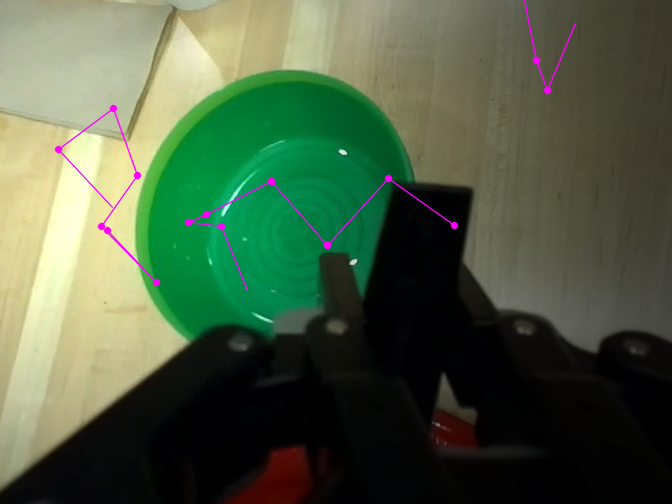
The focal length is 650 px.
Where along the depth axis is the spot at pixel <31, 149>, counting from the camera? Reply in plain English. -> From where the picture was taken, the spot at pixel <31, 149> is about 39 centimeters away.
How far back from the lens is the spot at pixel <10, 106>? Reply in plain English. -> The camera is separated from the spot at pixel <10, 106> by 40 centimeters.
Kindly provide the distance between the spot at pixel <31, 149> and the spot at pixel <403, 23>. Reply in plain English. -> The segment joining the spot at pixel <31, 149> and the spot at pixel <403, 23> has a length of 24 centimeters.
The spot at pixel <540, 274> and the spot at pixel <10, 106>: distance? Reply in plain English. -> The Euclidean distance from the spot at pixel <540, 274> to the spot at pixel <10, 106> measures 33 centimeters.
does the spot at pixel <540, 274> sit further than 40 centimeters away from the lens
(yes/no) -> No.
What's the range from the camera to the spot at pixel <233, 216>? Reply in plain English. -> The spot at pixel <233, 216> sits 31 centimeters from the camera.
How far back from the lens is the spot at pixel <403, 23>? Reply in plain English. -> The image puts the spot at pixel <403, 23> at a depth of 32 centimeters.
